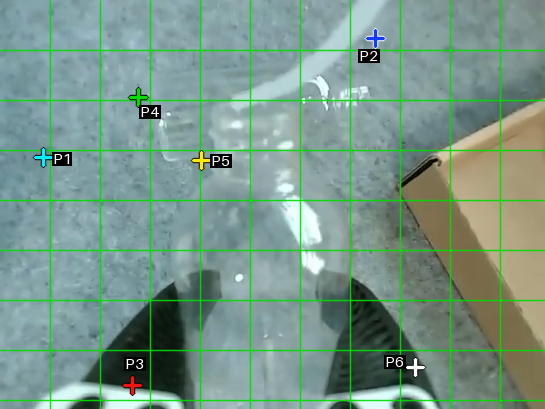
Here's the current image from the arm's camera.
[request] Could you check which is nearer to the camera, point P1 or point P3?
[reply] When point P1 and point P3 are compared by distance to the camera, the closer is point P3.
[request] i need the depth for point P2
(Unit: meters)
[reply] In camera coordinates, point P2 has a depth of 0.250m.
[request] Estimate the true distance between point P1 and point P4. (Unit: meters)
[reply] The vector from point P1 to point P4 has a length of 0.056m.
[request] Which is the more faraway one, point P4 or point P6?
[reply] Of the two, point P4 and point P6, the farther is point P4.
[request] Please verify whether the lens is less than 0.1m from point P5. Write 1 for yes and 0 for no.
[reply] 0
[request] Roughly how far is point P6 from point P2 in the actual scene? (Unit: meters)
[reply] The actual distance between point P6 and point P2 is close to 0.226m.
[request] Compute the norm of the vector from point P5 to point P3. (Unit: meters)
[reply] A string stretched from point P5 to point P3 would measure 0.139m.
